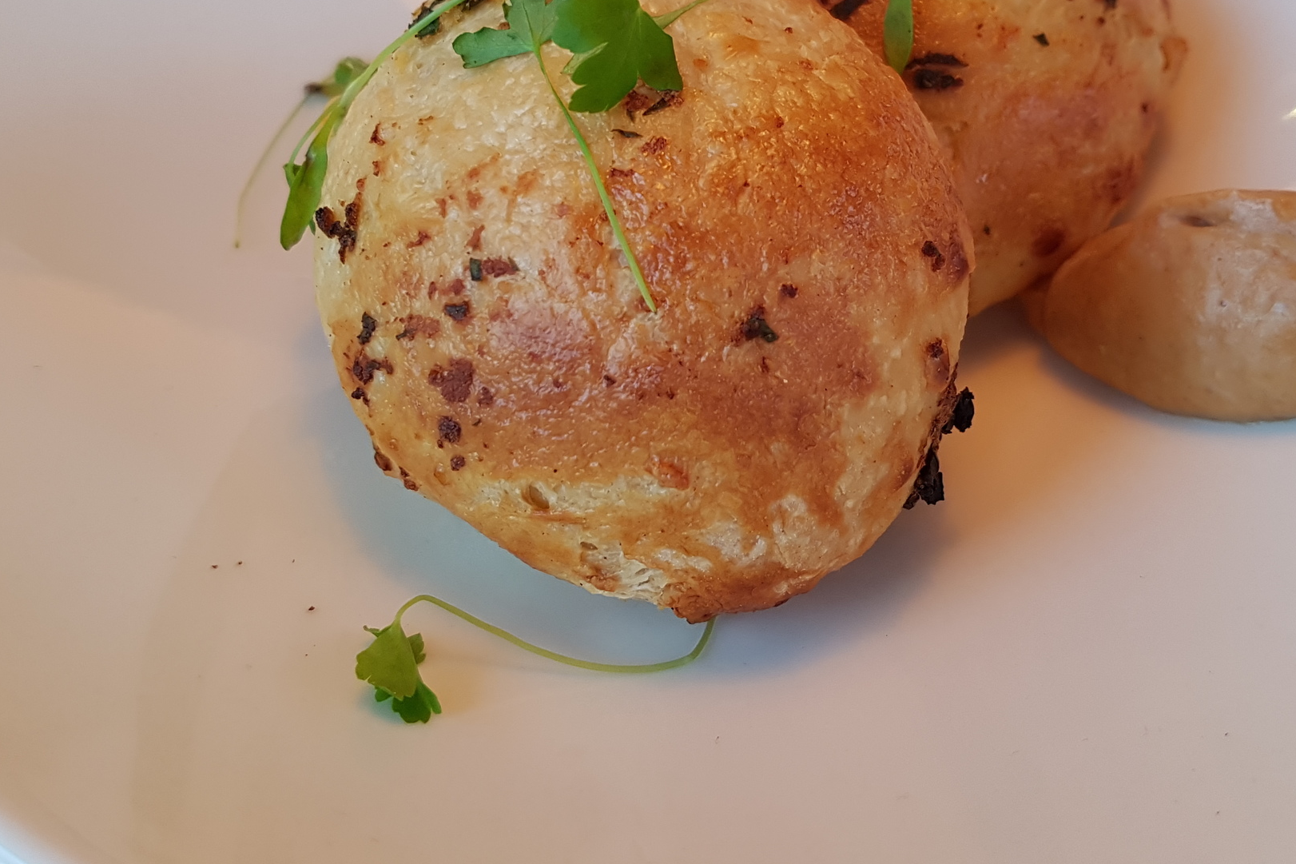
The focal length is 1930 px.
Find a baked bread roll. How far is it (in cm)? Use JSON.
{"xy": [723, 258], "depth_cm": 21.2}
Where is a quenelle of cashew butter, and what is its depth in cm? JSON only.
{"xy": [1273, 310], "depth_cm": 24.7}
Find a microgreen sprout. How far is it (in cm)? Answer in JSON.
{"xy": [523, 28], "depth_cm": 22.2}
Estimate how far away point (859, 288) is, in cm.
21.6
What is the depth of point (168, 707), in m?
0.218
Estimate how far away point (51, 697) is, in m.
0.213
